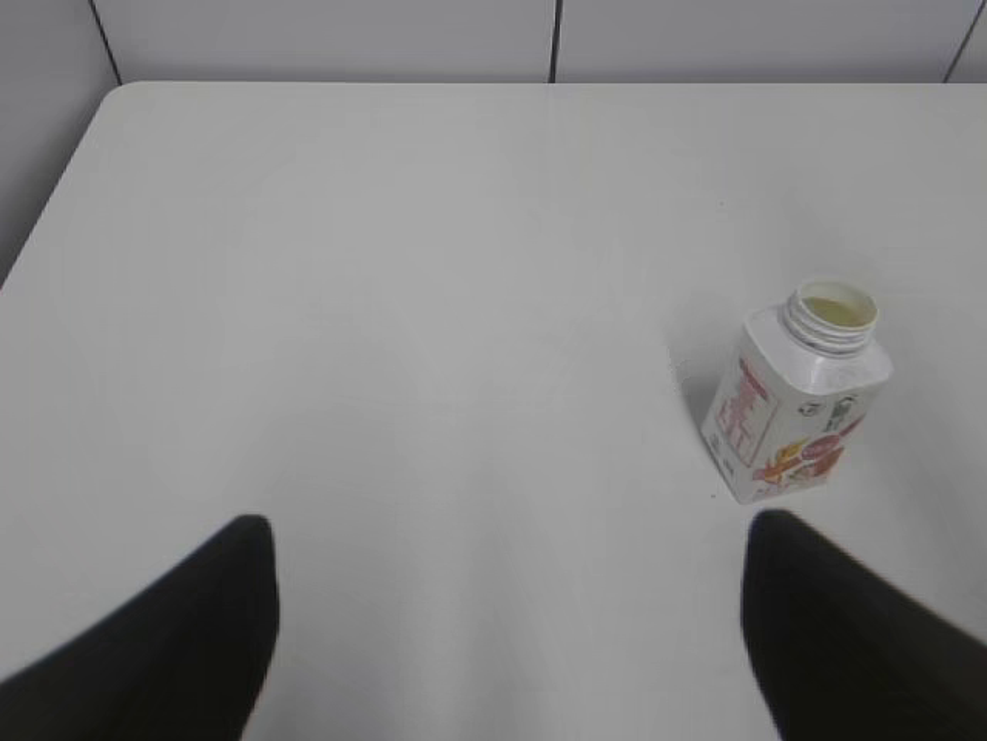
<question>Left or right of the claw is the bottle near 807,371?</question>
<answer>Right</answer>
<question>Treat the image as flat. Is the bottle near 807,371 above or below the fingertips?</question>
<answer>Above</answer>
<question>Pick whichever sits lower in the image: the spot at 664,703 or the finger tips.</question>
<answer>The spot at 664,703</answer>
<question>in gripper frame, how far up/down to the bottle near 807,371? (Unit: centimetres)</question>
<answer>5 centimetres down</answer>
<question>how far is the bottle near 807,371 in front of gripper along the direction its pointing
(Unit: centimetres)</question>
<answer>21 centimetres</answer>
